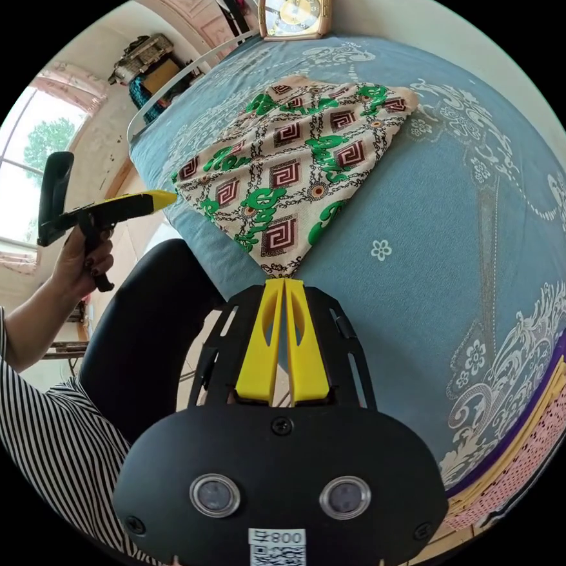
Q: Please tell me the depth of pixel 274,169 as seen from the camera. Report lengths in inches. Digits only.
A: 12.0
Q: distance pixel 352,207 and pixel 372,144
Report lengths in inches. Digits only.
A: 5.6
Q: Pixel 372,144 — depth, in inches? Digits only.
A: 9.7
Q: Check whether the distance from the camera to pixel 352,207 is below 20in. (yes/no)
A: yes
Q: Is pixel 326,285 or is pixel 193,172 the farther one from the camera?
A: pixel 193,172
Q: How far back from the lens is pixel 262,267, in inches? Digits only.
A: 10.9
